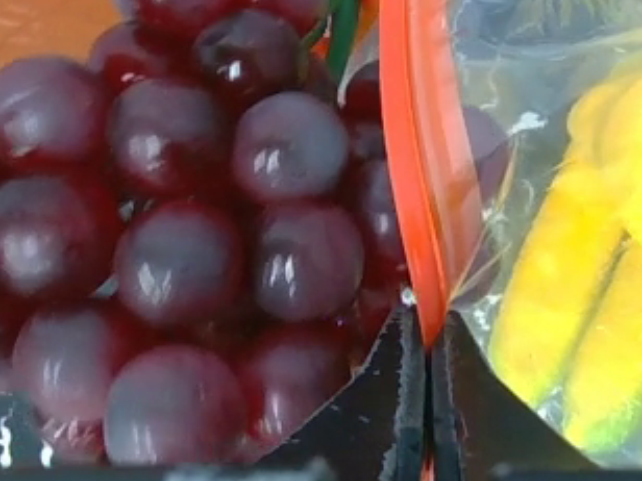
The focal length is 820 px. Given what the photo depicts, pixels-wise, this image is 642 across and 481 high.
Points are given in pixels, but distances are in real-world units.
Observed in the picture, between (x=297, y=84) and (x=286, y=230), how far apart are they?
3.0cm

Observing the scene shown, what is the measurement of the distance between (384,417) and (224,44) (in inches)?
2.94

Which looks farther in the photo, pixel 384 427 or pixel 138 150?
pixel 138 150

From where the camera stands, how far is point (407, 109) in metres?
0.140

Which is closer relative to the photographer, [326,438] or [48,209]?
[326,438]

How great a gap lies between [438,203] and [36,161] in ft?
0.214

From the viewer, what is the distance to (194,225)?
132 millimetres

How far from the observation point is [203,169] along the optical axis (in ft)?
0.446

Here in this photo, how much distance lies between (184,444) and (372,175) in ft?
0.174

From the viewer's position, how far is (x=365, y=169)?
14.3cm

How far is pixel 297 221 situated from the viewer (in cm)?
13.4

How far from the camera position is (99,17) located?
13.88 inches

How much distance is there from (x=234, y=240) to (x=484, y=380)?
0.049 meters

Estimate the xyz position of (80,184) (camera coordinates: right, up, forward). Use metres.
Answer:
(-0.038, 0.009, 0.138)

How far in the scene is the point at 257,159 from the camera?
13.4 centimetres

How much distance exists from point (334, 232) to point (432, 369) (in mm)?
31

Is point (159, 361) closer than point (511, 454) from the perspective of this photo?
No

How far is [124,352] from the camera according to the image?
133mm

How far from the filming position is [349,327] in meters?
0.140

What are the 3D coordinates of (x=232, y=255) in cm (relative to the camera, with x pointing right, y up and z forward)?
(-1.4, -0.2, 13.4)

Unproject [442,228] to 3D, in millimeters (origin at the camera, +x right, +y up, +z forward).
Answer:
(21, 2, 137)
